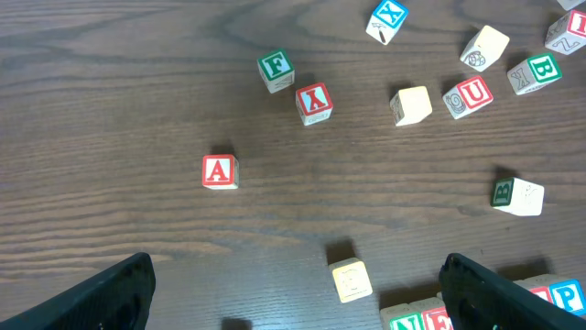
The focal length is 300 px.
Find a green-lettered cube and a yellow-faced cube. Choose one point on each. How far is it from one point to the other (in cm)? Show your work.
Green-lettered cube: pixel (276, 65), depth ≈ 31.1 cm
Yellow-faced cube: pixel (349, 269), depth ≈ 27.2 cm
Offset across the image ≈ 21.2 cm
Depth offset = 31.1 - 27.2 = 3.9 cm
Distance = √(offset across the image² + depth offset²) = √(21.2² + 3.9²) = 21.6 cm
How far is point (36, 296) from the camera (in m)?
0.294
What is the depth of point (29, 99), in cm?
33.4
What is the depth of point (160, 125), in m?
0.330
